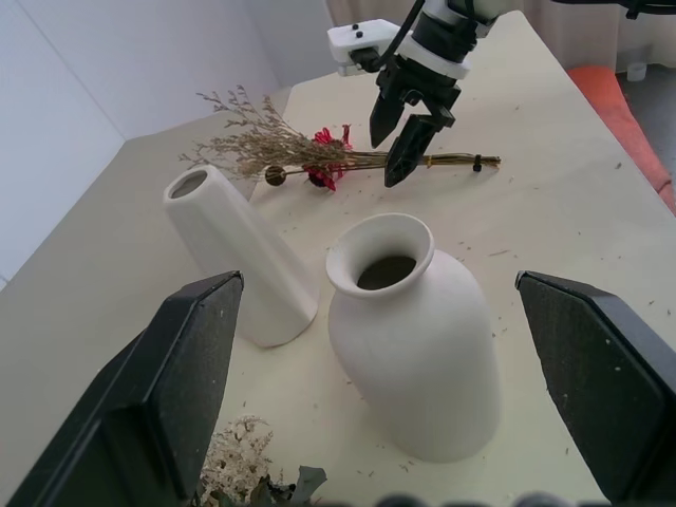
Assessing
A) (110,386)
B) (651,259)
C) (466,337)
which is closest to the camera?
(110,386)

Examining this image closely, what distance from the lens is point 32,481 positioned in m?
0.052

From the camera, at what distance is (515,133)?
42.7 centimetres

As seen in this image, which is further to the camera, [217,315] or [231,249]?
[231,249]

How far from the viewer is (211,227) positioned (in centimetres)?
28.1

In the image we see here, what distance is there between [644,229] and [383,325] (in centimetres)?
24.0

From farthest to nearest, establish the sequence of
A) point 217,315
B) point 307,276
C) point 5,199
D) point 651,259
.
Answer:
1. point 5,199
2. point 307,276
3. point 651,259
4. point 217,315

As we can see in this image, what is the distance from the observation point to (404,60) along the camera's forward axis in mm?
350

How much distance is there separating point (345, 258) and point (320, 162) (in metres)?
0.277

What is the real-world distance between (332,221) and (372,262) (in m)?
0.242

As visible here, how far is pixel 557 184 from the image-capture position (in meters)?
0.359

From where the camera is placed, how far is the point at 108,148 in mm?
845

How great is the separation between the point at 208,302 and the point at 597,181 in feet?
1.199

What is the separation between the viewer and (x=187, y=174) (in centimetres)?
28.8

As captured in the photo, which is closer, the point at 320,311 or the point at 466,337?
the point at 466,337

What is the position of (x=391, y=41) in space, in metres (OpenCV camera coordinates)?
(0.043, -0.180, 0.344)

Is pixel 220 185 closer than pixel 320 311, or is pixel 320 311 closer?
pixel 220 185

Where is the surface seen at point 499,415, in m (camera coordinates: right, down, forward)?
(0.093, 0.093, 0.242)

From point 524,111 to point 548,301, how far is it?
0.428m

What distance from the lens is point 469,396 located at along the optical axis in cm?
20.8

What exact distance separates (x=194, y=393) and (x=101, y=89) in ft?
3.241

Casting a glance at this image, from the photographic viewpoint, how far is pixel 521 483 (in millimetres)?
219

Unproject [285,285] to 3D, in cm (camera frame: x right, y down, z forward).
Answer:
(-4.2, 2.3, 32.7)
